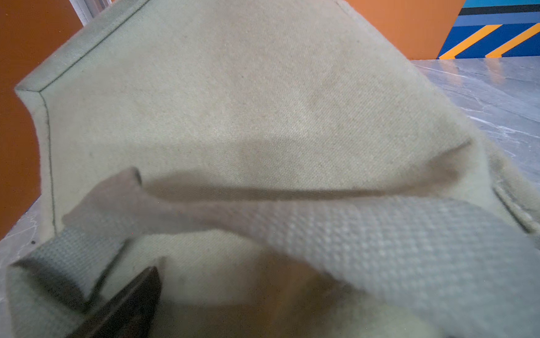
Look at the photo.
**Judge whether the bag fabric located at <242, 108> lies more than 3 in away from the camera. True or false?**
true

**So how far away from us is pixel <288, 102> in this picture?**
approximately 0.099 m

